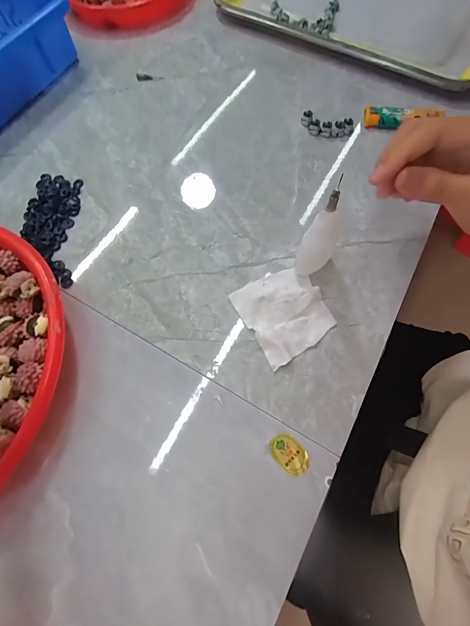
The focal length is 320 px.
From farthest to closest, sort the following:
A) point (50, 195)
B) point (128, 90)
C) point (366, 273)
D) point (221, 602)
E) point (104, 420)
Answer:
point (128, 90) → point (50, 195) → point (366, 273) → point (104, 420) → point (221, 602)

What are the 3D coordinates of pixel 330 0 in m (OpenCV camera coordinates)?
(0.113, -0.371, 0.345)

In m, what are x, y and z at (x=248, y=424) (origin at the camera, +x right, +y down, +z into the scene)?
(0.010, 0.076, 0.229)

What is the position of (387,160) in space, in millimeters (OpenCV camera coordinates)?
(96, -96, 191)

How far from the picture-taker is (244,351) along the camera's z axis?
0.806 feet

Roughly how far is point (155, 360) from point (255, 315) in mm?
83

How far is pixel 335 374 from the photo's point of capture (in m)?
0.237

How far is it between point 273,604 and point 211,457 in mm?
84

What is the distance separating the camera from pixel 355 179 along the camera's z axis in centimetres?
29.4

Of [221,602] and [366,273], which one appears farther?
[366,273]

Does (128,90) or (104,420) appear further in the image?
(128,90)

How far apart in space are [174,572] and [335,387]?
150mm

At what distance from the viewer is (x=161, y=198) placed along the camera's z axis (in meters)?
0.293

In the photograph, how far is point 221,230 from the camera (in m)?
0.280

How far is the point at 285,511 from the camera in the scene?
0.697 ft

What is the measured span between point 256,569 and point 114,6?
574 mm

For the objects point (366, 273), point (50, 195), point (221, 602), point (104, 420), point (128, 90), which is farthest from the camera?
point (128, 90)

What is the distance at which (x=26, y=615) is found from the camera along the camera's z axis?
0.203 meters

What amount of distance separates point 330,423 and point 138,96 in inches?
14.72

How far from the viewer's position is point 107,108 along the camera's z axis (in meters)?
0.334

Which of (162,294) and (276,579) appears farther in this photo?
(162,294)

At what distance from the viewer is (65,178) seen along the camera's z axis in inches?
12.07

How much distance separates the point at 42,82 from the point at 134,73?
99 millimetres
